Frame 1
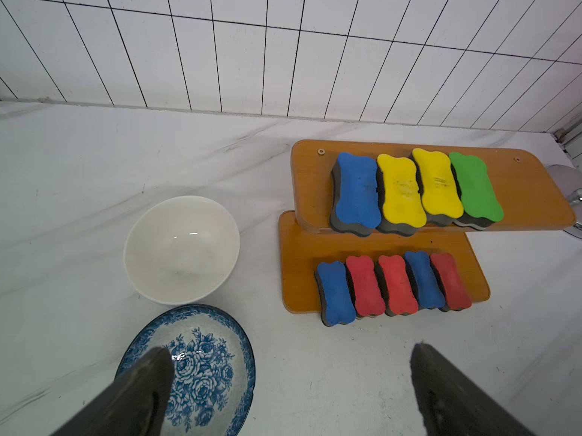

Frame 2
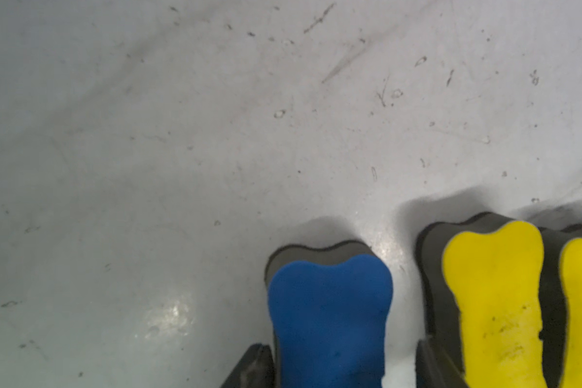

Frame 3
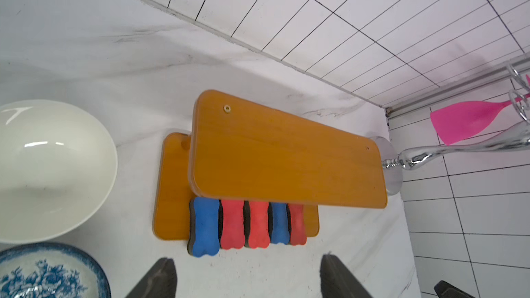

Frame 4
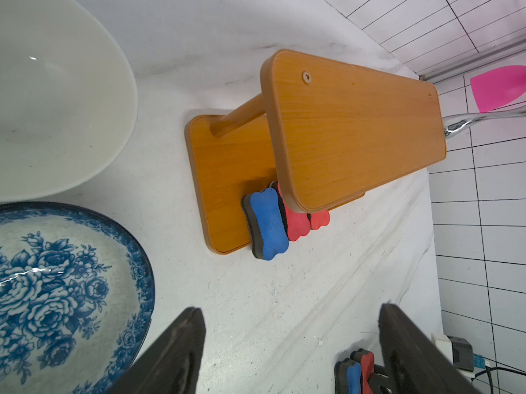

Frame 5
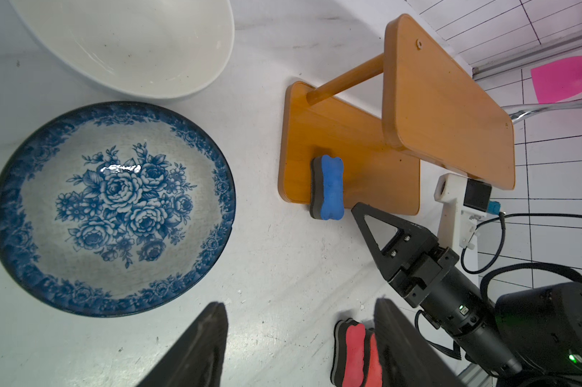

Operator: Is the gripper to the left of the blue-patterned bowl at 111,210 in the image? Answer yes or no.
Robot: No.
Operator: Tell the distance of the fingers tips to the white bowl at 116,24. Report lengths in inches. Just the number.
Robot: 9.1
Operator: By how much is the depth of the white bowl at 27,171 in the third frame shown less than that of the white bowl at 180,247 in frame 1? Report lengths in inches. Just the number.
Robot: 3.1
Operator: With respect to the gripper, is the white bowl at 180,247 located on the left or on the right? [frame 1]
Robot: left
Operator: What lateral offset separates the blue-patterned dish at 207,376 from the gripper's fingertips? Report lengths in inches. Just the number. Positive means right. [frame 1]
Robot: -3.1
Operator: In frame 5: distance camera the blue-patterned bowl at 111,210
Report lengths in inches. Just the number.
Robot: 6.9
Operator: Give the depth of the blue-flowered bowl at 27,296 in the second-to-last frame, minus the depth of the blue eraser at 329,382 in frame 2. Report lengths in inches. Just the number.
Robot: 2.7
